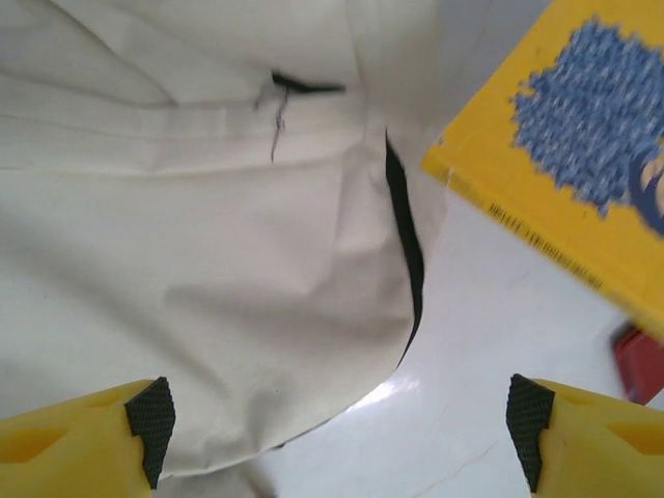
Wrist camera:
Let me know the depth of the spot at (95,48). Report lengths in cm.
20.1
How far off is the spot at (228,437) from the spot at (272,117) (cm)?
18.1
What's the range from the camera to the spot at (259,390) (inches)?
8.9
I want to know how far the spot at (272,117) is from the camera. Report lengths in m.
0.239
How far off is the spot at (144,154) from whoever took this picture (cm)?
21.0
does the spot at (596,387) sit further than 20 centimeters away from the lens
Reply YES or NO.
YES
